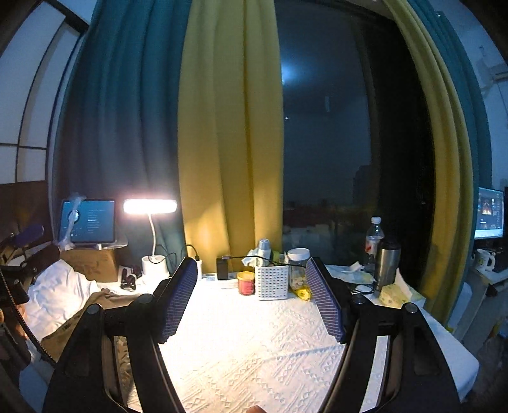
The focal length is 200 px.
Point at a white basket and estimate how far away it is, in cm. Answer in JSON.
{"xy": [270, 278], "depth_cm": 53.9}
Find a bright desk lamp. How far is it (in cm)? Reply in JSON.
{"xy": [154, 264], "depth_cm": 62.7}
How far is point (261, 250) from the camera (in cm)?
58.5
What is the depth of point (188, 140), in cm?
57.3
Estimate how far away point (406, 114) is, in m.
0.679
